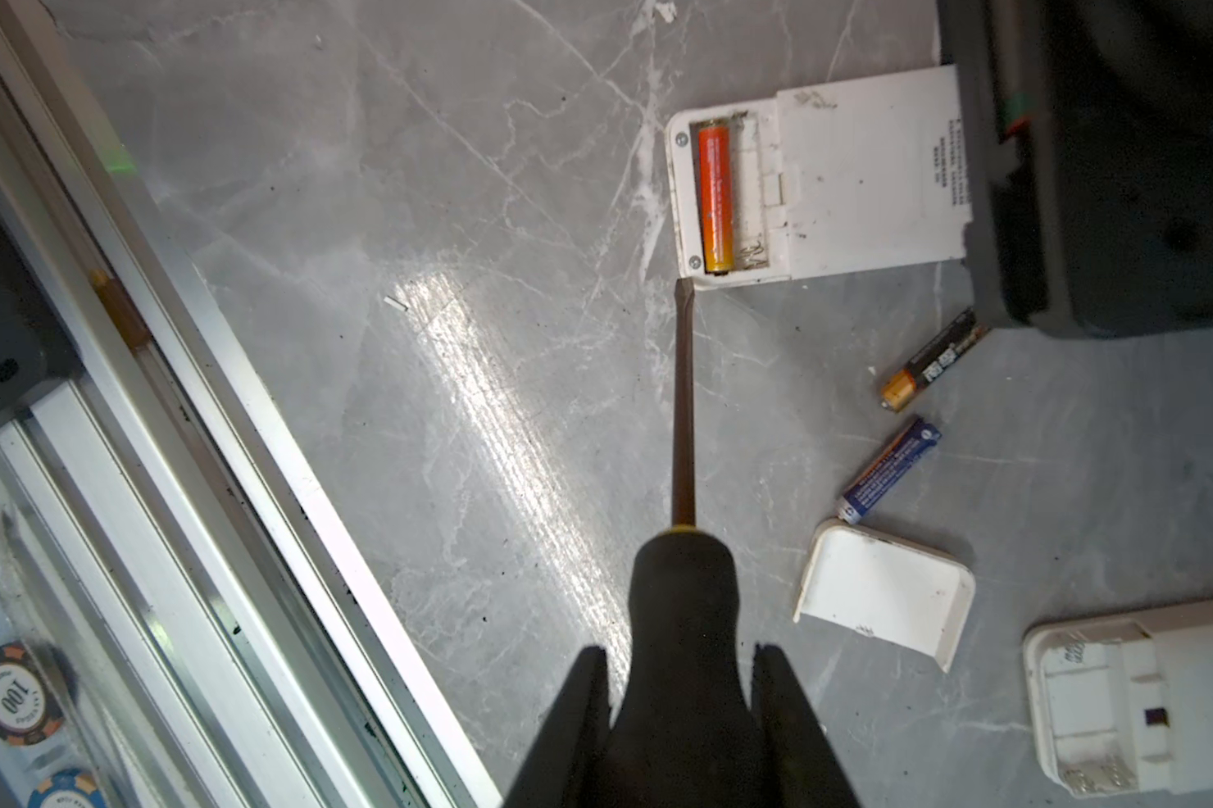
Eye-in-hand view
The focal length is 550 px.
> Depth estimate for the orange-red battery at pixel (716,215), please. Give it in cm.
~17.8 cm
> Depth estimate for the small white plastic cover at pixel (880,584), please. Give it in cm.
~20.1 cm
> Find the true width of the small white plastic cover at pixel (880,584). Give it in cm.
~3.6 cm
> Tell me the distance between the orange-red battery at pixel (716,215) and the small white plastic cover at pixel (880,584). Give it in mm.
~137 mm
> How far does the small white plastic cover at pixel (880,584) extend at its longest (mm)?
~59 mm
